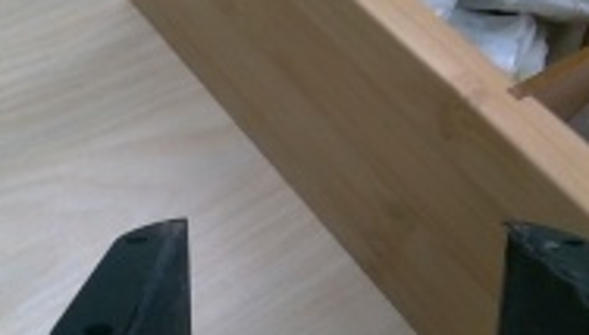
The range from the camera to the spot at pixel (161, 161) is 20.9 cm.
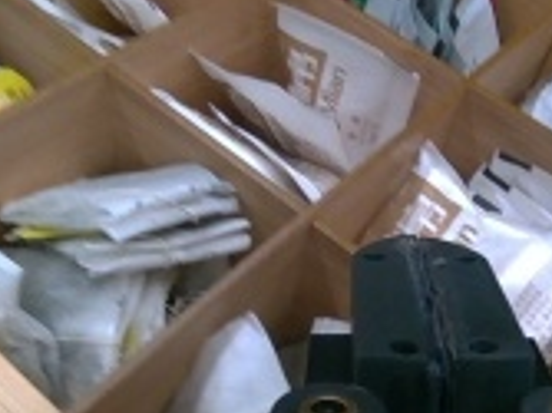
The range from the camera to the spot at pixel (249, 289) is 16.0 cm.
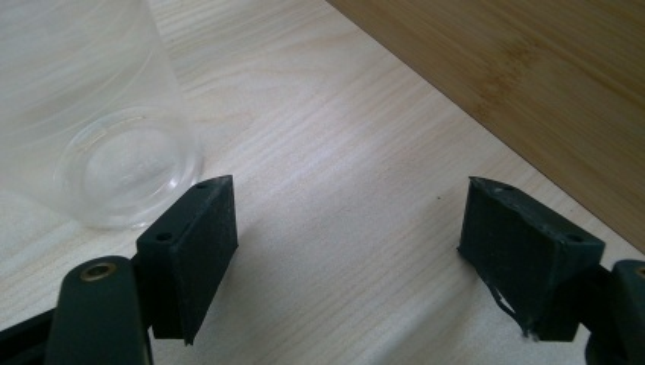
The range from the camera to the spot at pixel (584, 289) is 6.1 cm.
